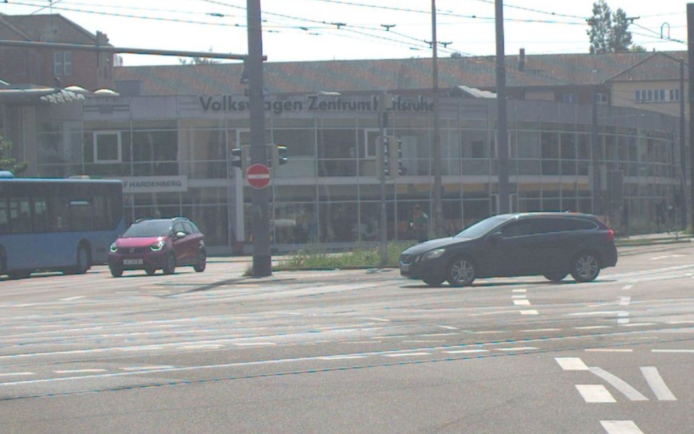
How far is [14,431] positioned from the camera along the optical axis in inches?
643

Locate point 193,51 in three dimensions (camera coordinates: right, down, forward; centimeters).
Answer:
(-377, -404, 5627)

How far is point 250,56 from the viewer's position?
55857mm

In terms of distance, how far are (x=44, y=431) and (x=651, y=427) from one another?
4.41 meters

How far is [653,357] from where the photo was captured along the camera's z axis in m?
22.8

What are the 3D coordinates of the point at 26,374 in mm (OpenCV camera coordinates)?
(-3066, 1499, 21854)

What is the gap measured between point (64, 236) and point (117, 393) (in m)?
47.6

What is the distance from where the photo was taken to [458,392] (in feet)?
63.5

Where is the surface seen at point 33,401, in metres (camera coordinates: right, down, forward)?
(-2.57, 1.50, 18.71)

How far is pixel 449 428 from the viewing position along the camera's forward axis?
16.6 meters

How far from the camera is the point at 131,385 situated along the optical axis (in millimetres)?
19988

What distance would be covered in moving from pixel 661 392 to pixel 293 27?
1460 inches

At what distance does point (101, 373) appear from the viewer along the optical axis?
21818mm

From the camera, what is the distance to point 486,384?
1993 centimetres

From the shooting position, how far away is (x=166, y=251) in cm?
6175
